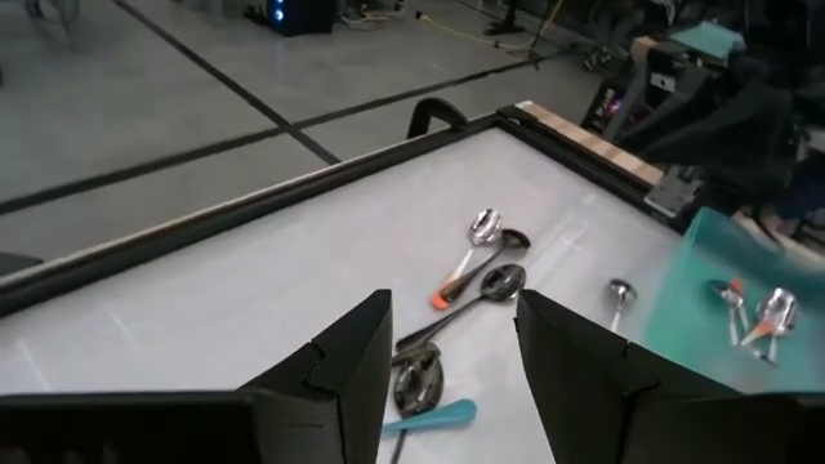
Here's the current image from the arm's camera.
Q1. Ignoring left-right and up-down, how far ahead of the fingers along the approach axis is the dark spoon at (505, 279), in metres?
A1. About 0.308 m

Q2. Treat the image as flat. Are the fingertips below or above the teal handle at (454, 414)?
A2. Above

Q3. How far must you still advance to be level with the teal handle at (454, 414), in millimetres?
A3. About 161 mm

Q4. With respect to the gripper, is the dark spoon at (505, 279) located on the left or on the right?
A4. Right

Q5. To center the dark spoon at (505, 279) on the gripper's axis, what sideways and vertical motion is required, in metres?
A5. Right: 0.084 m, down: 0.140 m

